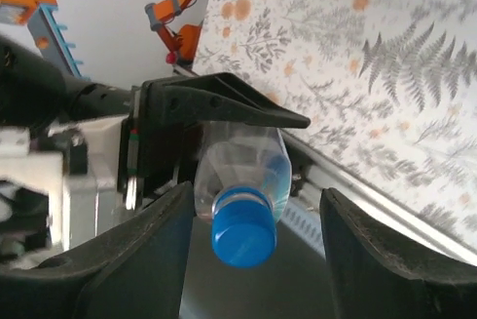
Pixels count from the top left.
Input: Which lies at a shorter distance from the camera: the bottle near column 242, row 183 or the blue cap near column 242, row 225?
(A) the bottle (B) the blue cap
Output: B
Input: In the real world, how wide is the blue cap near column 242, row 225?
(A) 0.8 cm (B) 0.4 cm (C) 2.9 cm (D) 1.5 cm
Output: C
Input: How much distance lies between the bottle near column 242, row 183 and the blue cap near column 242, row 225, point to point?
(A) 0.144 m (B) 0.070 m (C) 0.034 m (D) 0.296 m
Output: C
